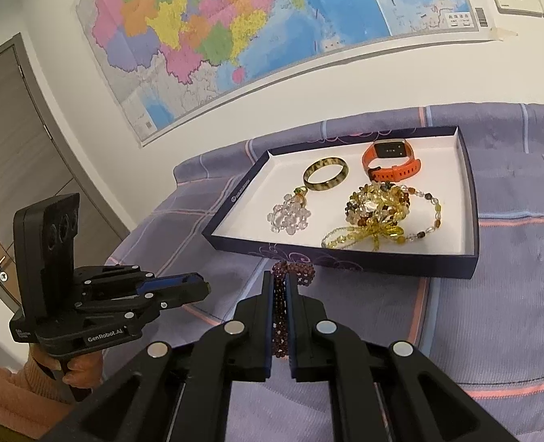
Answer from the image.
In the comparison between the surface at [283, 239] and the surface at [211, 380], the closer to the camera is the surface at [211, 380].
